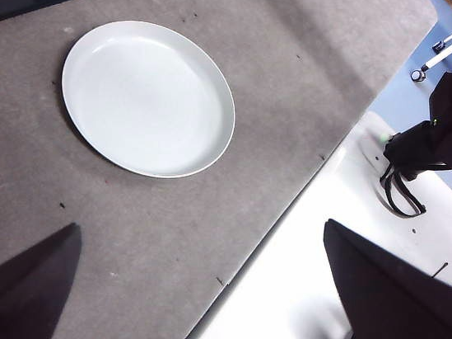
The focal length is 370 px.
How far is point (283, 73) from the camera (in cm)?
52.8
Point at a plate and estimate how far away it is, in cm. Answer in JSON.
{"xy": [146, 97], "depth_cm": 40.4}
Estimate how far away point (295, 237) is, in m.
0.418
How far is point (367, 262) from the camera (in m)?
0.093
